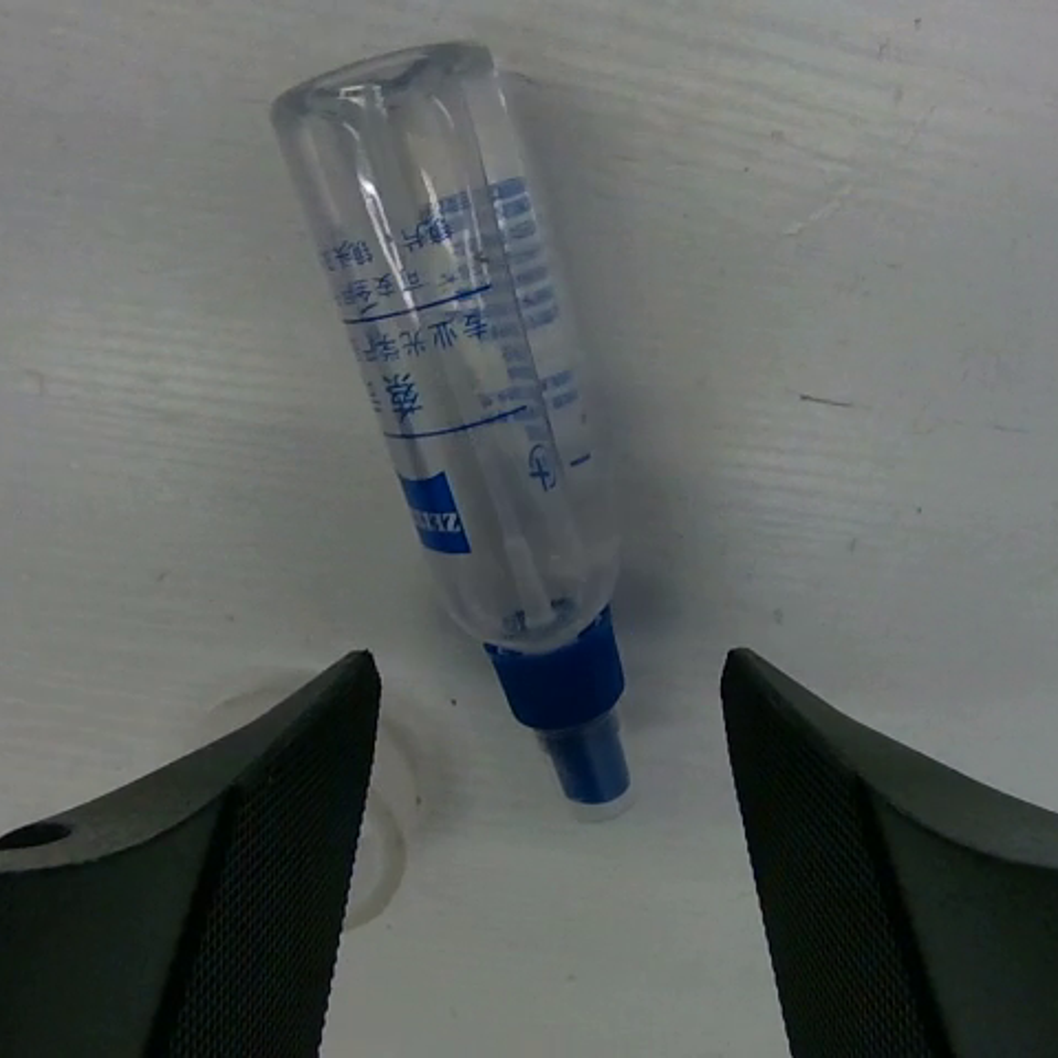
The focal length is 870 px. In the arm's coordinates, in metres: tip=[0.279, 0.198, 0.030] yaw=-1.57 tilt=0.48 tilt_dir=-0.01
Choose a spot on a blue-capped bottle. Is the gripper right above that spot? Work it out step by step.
Blue-capped bottle: at (402, 148)
Going straight down, the gripper lands at: (551, 646)
Offset right in the picture ≈ -0.019 m
Offset up in the picture ≈ 0.079 m
Picture right, in the arm's axes = (cos(yaw), sin(yaw)) = (cos(-1.57), sin(-1.57)) = (0.001, -1.000)
Picture up, in the arm's axes = (-sin(yaw), cos(yaw)) = (1.000, 0.001)
Move = offset right × picture right + offset up × picture up = -0.019 × (0.001, -1.000) + 0.079 × (1.000, 0.001) = (0.079, 0.019) m
Target = tip + move = (0.279, 0.198) + (0.079, 0.019) = (0.358, 0.217) m
Distance to move = √(0.079² + 0.019²) = 0.081 m
Lined up (within 0.02 m)? 0.081 ≥ 0.02, so no
